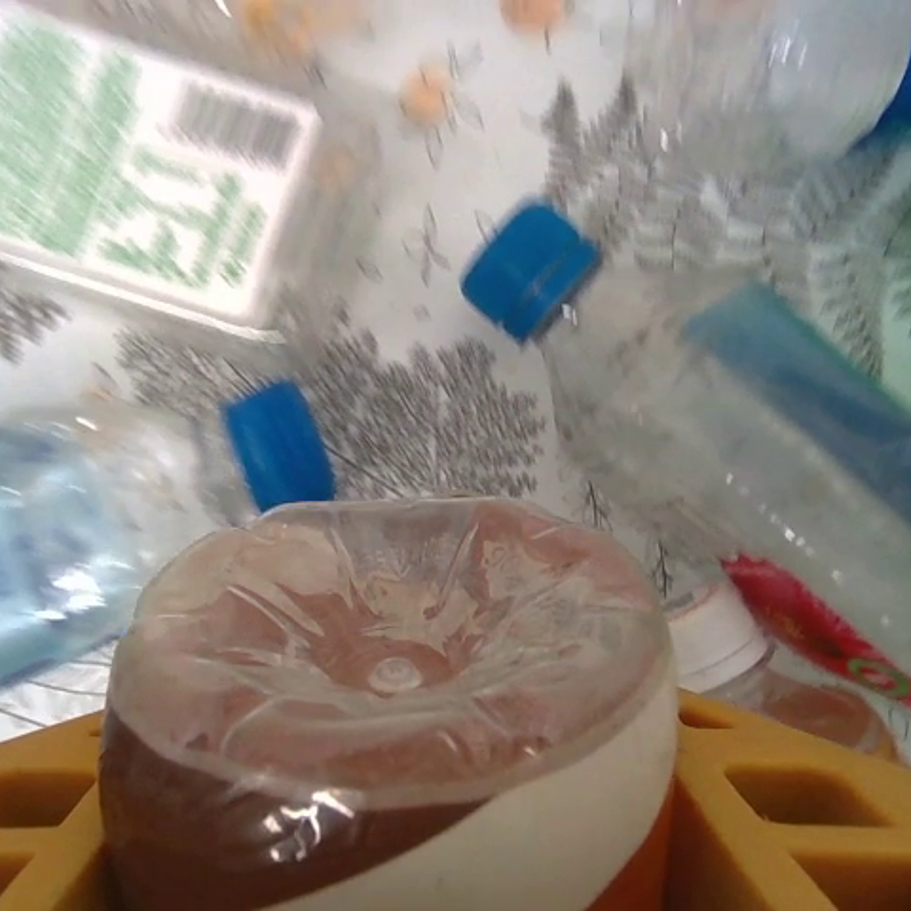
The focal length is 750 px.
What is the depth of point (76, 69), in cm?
17.1
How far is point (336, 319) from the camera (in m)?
0.210
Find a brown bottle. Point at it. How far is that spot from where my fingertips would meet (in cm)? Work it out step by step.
Where the fingertips would meet: at (407, 726), depth ≈ 9.4 cm
Brown bottle: at (391, 743), depth ≈ 5.4 cm
Forward = object depth − fingertip depth = 5.4 − 9.4 = -4.0 cm
Right of the fingertips ≈ -0.1 cm
Down from the fingertips ≈ -1.3 cm
Total distance = √(forward² + right² + down²) = √((-4.0)² + (-0.1)² + (-1.3)²) = 4.2 cm
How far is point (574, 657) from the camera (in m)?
0.064
